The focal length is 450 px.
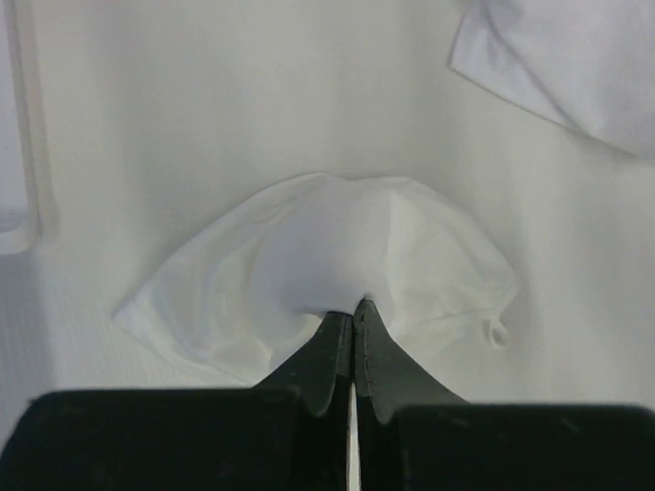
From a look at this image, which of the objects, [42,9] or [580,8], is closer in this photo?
[42,9]

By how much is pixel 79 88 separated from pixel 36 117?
2.9 cm

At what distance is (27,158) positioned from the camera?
258mm

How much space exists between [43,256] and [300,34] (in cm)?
21.7

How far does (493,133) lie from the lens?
14.31 inches

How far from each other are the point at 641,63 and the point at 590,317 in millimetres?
215

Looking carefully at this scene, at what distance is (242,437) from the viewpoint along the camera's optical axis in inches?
1.26

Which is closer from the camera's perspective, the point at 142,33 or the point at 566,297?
the point at 142,33

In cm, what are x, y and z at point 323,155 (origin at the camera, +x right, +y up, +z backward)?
(-0.3, 6.3, -32.0)

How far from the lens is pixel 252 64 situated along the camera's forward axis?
1.007 ft

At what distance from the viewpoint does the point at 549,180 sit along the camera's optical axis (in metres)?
0.380

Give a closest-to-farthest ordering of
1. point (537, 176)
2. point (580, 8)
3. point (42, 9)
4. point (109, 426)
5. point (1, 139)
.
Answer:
point (109, 426) → point (1, 139) → point (42, 9) → point (580, 8) → point (537, 176)

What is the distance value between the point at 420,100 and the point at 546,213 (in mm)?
148

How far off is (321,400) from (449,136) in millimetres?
316

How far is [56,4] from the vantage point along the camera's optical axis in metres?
0.274

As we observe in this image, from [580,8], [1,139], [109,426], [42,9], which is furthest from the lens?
[580,8]

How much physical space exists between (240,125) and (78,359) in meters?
0.176

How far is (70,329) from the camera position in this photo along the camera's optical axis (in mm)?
273

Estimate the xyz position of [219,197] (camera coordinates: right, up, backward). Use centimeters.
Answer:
(-7.0, 3.1, -29.9)

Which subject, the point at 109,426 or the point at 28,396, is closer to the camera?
the point at 109,426

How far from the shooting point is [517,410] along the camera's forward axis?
0.032 metres

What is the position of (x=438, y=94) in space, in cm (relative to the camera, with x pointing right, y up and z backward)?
(8.6, 11.7, -34.9)

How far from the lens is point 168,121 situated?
0.954 feet
